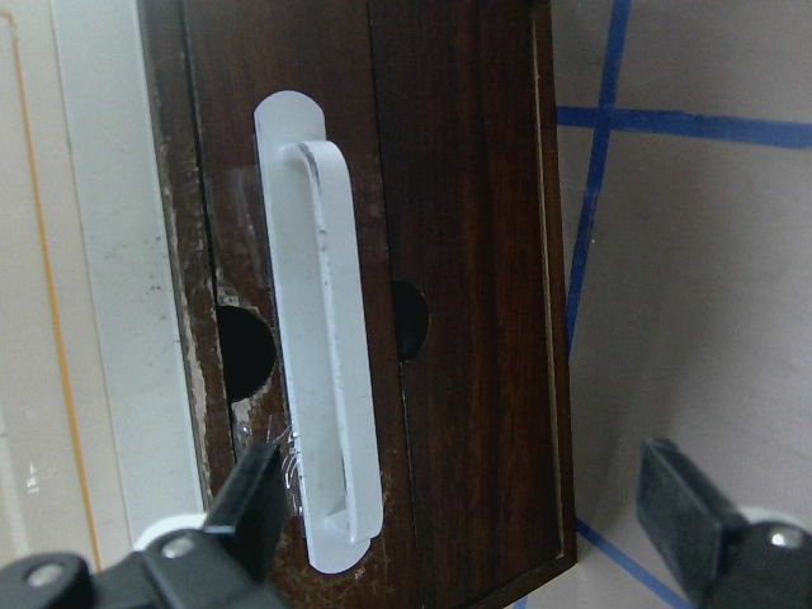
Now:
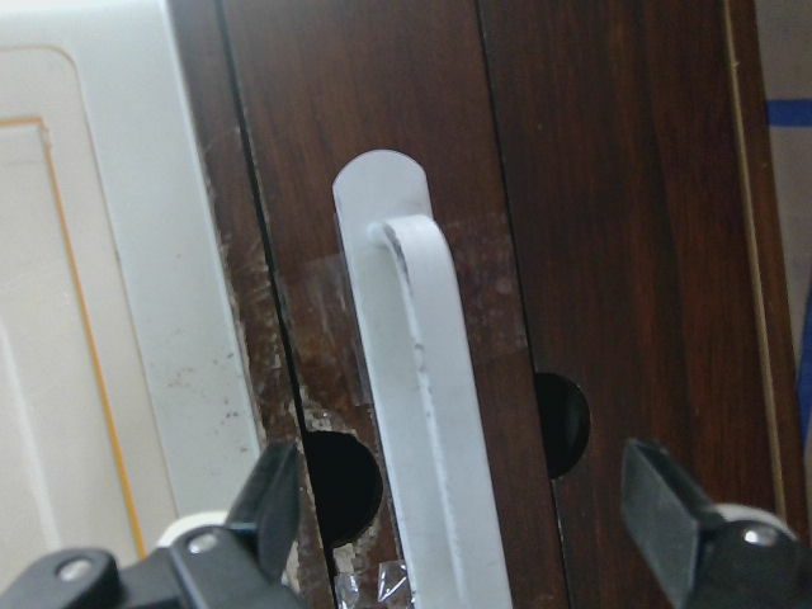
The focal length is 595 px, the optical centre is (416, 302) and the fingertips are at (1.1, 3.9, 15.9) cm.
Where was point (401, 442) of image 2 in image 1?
[294, 318]
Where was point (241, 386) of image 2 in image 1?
[165, 265]
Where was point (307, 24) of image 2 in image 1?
out of view
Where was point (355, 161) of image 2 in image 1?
[273, 96]
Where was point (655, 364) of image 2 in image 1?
[475, 284]
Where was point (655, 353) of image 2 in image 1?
[475, 276]
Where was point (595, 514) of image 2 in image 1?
[429, 392]
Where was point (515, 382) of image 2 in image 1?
[378, 285]
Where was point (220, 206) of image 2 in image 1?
[163, 113]
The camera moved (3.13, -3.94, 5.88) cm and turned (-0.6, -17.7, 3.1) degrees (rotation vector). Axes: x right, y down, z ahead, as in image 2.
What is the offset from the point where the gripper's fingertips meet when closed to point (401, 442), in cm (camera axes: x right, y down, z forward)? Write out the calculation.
In image 1: (294, 318)
Lens distortion: small
With the camera's turn undone = (294, 318) rotated by (0.6, 17.7, -3.1) degrees = (480, 313)
Disparity in y = 313 − 442 = -129 px
Pixels from centre = 313 − 302 = 11 px
Depth = (focal length × move down − pixels from centre × move ahead) / disparity = (595 × (-3.94) − 11 × 5.88) / (-129) = (-2344.3 − 64.68) / (-129) = -2408.98 / (-129) = 18.7 cm
Right of the camera = (x − centre x) × depth / focal length = (401 − 416) × 18.7 / 595 = -0.5 cm
Down from the camera = (y − centre y) × depth / focal length = (442 − 302) × 18.7 / 595 = 4.4 cm
From the fingertips = (right, down, depth) − fingertips = (-0.5, 4.4, 18.7) − (1.1, 3.9, 15.9) = (-1.6, 0.5, 2.8) cm
Would closing now pinch that exact spot? no
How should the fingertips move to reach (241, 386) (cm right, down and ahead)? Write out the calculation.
In image 1: (165, 265)
Lens distortion: small
With the camera's turn undone = (165, 265) rotated by (0.6, 17.7, -3.1) degrees = (360, 270)
Disparity in x = 360 − 241 = 119 px
Pixels from centre = 360 − 416 = -56 px
Depth = (focal length × move right − pixels from centre × move ahead) / disparity = (595 × 3.13 − (-56) × 5.88) / 119 = (1862.35 − (-329.28)) / 119 = 2191.63 / 119 = 18.4 cm
Right of the camera = (x − centre x) × depth / focal length = (241 − 416) × 18.4 / 595 = -5.4 cm
Down from the camera = (y − centre y) × depth / focal length = (386 − 302) × 18.4 / 595 = 2.6 cm
From the fingertips = (right, down, depth) − fingertips = (-5.4, 2.6, 18.4) − (1.1, 3.9, 15.9) = (-6.5, -1.3, 2.5) cm
Would closing now pinch that exact spot? no
